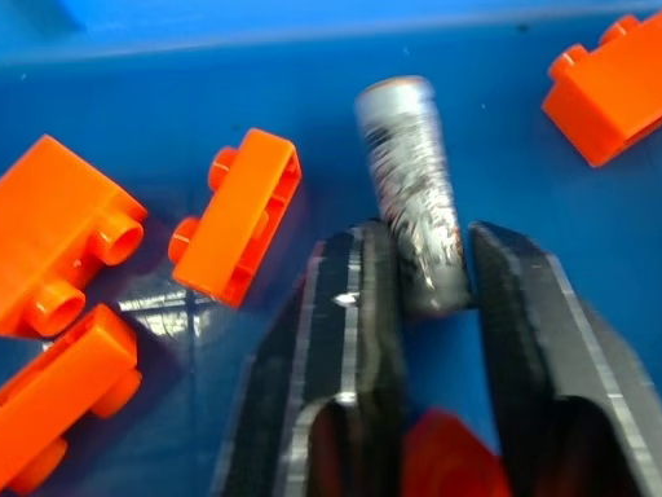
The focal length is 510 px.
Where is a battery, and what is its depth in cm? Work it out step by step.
Location: (411, 187)
Edges: (389, 79), (439, 315)
Span in pixels = sqrt((439 - 389)**2 + (315 - 79)**2) = 241 px
True span ~ 4.6 cm
Distance from the camera = focal length * true span / span in pixels = 510 * 4.6 / 241 = 9.7 cm
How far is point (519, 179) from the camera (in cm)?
10.7
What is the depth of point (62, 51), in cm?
11.1
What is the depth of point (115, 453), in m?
0.086
